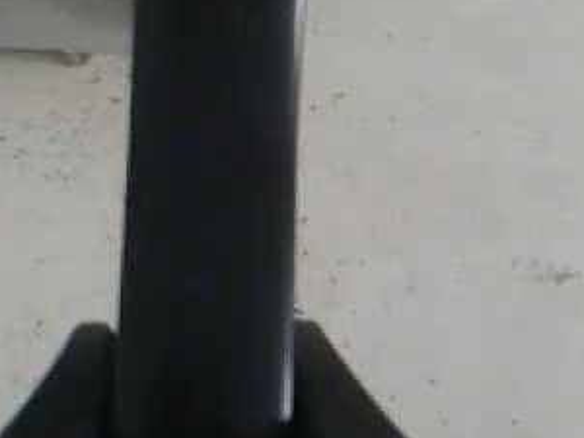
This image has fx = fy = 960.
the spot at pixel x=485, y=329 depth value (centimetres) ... 17
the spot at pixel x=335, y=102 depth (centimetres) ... 18
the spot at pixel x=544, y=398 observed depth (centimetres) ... 17
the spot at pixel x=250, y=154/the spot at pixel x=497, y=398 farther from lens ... spot at pixel x=497, y=398
